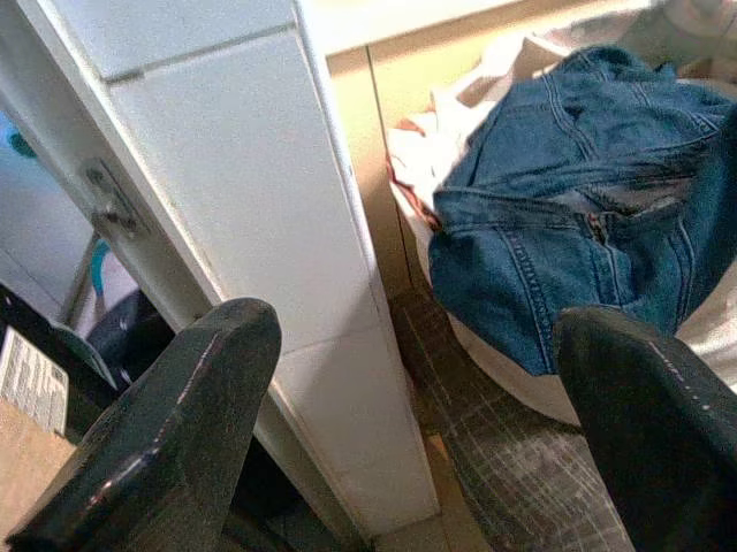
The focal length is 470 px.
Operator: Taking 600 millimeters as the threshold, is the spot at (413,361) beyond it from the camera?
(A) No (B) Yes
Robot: A
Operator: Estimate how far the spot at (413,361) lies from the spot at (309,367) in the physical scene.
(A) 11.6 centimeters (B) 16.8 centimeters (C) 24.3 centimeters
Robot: A
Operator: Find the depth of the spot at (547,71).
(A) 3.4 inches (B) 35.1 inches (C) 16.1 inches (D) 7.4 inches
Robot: C
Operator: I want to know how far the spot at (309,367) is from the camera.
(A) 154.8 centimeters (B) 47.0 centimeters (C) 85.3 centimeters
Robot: B
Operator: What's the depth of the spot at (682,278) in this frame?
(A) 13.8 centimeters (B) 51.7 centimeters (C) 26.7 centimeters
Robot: C
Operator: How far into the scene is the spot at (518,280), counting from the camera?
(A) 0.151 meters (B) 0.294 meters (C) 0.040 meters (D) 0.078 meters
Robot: B
